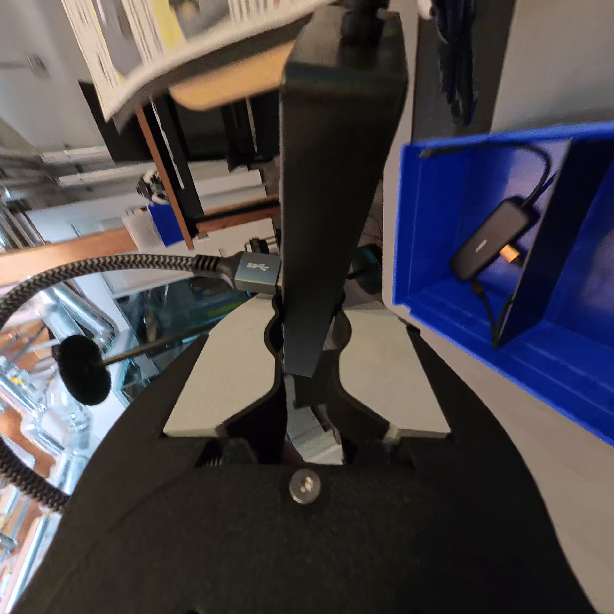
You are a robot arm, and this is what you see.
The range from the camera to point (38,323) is two hundred ninety-one centimetres.
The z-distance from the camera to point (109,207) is three hundred two centimetres.
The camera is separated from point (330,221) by seven centimetres.
